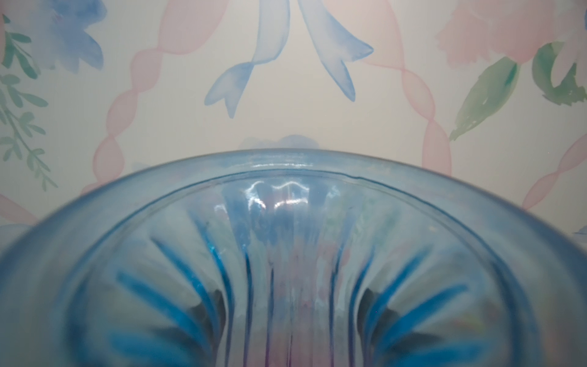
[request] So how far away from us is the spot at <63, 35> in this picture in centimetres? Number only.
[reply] 18.7
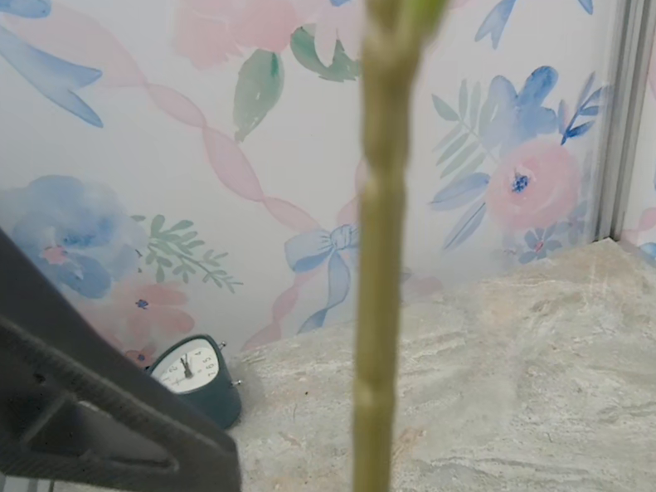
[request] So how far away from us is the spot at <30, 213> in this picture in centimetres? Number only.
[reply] 58.2
